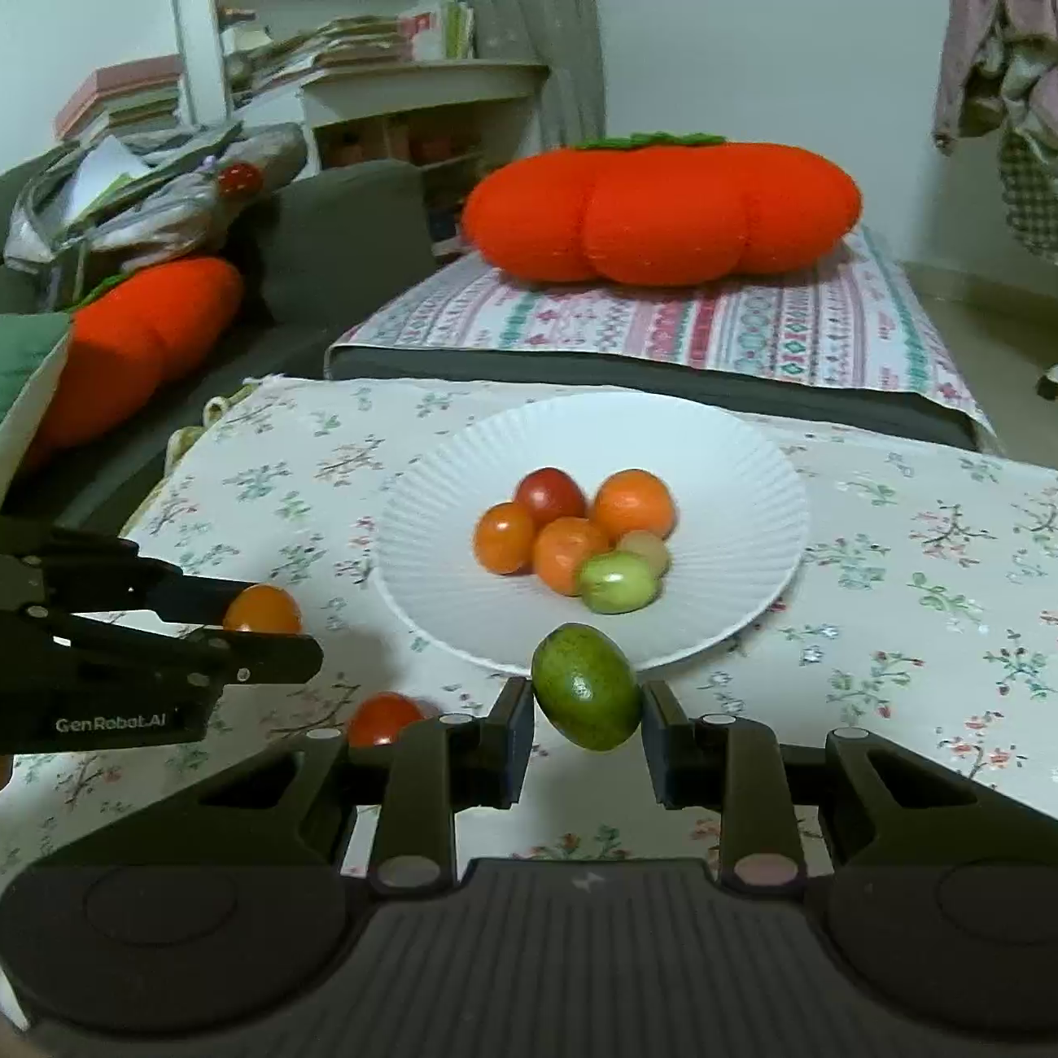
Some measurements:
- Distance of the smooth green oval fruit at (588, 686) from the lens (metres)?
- I'd estimate 0.133 m.
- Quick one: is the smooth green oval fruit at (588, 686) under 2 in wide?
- yes
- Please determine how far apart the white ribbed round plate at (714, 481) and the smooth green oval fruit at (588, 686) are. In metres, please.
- roughly 0.209 m
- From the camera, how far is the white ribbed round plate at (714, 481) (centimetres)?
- It's about 31.8 cm away.
